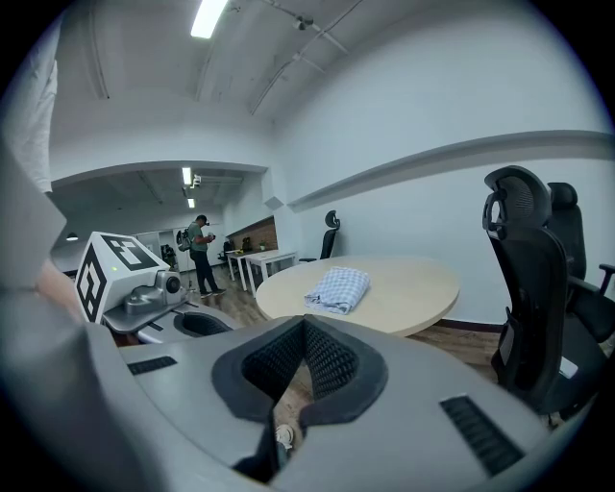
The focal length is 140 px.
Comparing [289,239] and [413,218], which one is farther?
[289,239]

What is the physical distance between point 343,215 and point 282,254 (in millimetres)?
978

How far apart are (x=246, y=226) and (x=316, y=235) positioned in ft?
8.826

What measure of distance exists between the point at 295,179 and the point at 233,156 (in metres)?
0.984

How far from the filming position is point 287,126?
192.3 cm

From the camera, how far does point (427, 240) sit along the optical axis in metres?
1.011

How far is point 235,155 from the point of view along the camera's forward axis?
1816mm

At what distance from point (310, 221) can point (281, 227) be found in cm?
60.3

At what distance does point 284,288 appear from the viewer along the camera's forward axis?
65.2 centimetres

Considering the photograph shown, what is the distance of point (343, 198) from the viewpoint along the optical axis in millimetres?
1610

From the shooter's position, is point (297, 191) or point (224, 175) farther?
point (224, 175)

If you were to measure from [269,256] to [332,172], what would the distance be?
4.478 ft

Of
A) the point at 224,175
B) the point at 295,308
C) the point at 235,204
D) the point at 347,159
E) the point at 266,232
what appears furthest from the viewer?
the point at 235,204

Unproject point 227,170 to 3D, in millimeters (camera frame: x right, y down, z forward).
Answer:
(-2208, -2102, 3607)

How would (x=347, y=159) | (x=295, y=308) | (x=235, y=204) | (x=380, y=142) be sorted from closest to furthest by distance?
(x=295, y=308)
(x=380, y=142)
(x=347, y=159)
(x=235, y=204)

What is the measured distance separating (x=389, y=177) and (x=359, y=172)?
0.287m

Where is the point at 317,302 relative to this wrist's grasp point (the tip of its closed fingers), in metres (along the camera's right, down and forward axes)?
(0.050, 0.141, 0.355)

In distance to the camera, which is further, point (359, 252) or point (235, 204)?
point (235, 204)

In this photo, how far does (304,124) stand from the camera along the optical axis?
166.5cm

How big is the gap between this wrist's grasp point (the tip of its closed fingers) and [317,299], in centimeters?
38.3

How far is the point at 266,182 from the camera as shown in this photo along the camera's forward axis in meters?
2.274

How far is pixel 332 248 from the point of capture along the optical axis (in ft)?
5.557

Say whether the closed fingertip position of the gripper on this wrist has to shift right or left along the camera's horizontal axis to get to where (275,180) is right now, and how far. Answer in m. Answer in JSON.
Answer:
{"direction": "left", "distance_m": 0.454}

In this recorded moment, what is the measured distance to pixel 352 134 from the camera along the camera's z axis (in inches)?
48.09

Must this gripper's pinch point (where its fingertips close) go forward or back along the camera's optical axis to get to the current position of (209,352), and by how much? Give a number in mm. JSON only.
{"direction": "back", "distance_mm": 57}

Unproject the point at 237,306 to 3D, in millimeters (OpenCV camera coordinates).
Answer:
(-1070, 996, 2106)

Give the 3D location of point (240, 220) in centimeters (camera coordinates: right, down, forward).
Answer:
(-200.7, -73.9, 431.5)
